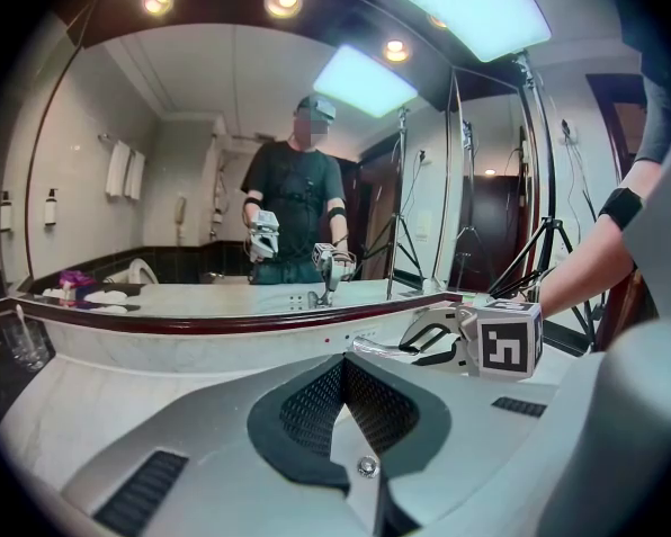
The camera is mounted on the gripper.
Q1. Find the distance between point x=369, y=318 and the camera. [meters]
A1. Around 0.411 m.

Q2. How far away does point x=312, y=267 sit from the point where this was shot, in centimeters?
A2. Around 95.9 cm.

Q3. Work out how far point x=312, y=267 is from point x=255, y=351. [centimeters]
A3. Around 67.6 cm.

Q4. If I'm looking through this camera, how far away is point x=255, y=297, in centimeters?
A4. Around 70.2 cm.

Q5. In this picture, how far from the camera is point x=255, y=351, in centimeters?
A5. Around 30.7 cm.

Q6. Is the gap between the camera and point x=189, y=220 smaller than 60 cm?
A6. No.

